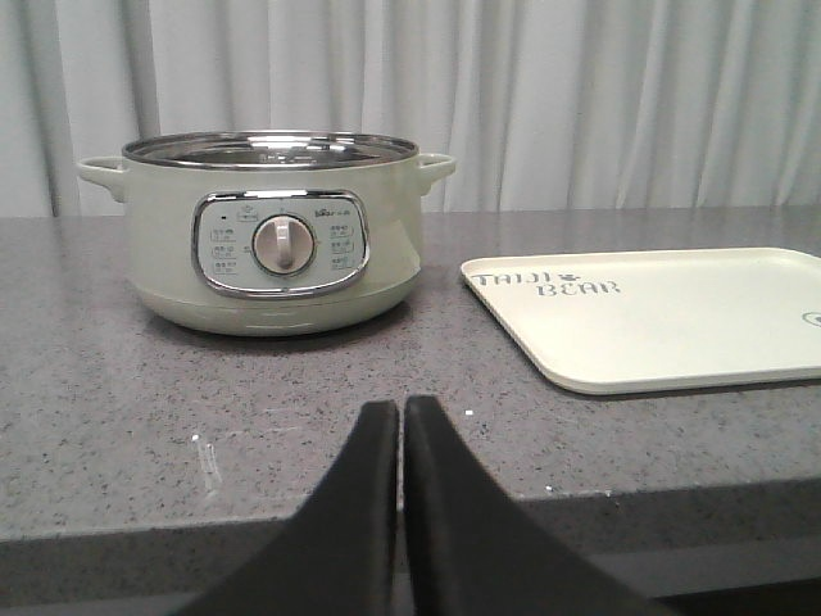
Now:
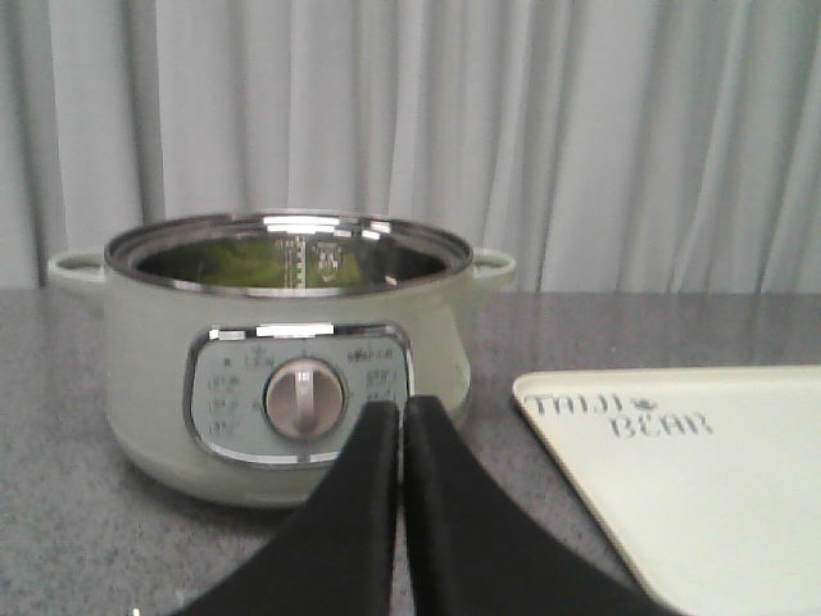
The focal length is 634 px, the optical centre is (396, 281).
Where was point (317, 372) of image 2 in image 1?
[292, 224]
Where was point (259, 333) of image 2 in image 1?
[247, 195]
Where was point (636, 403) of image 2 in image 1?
[562, 276]
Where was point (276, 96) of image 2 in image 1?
[256, 37]
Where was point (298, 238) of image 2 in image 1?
[278, 152]
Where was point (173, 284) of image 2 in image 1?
[179, 163]
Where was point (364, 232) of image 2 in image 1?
[332, 145]
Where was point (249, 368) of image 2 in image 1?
[240, 222]
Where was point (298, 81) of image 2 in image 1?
[275, 22]
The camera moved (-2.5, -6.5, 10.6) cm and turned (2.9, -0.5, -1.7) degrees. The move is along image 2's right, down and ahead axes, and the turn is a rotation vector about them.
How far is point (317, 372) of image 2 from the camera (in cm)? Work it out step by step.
Match in image 1: (292, 224)
Lens distortion: small
Without the rotation = (292, 224) rotated by (-2.9, 0.5, 1.7) degrees = (299, 253)
Shift in y = 253 - 372 = -119 px
Pixels from centre = 253 - 281 = -28 px
Depth = (focal length * move down - pixels from centre * move ahead) / shift = (634 * (-6.5) - (-28) * 10.6) / (-119) = (-4121 - (-296.8)) / (-119) = -3824.2 / (-119) = 32.1 cm
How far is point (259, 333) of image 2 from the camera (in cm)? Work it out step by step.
Match in image 1: (247, 195)
Lens distortion: small
Without the rotation = (247, 195) rotated by (-2.9, 0.5, 1.7) degrees = (256, 223)
Shift in y = 223 - 333 = -110 px
Pixels from centre = 223 - 281 = -58 px
Depth = (focal length * move down - pixels from centre * move ahead) / shift = (634 * (-6.5) - (-58) * 10.6) / (-110) = (-4121 - (-614.8)) / (-110) = -3506.2 / (-110) = 31.9 cm
